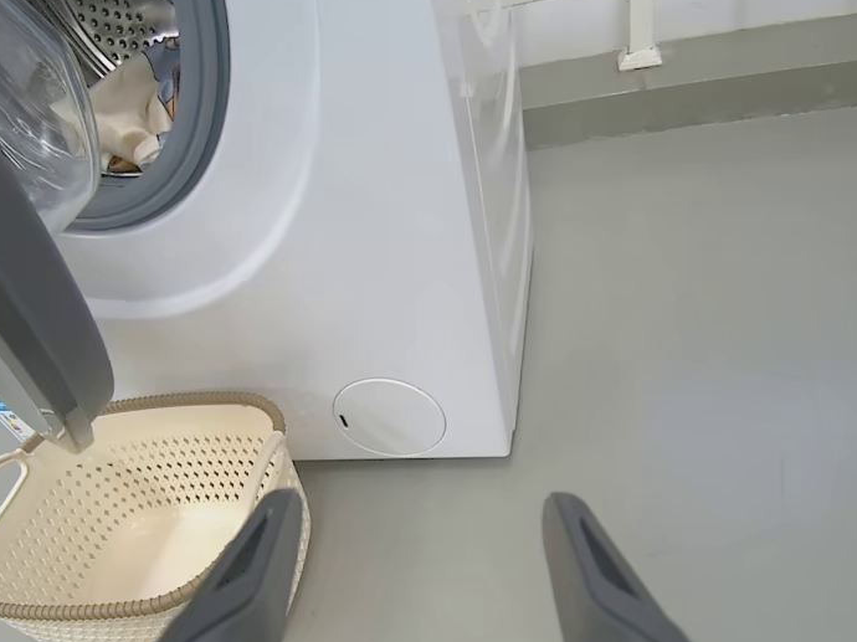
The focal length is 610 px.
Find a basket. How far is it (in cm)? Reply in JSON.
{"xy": [86, 563], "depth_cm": 59.4}
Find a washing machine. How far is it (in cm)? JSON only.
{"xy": [290, 265], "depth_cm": 44.2}
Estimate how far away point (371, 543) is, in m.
0.542
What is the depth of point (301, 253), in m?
0.434
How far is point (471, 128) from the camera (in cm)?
37.8
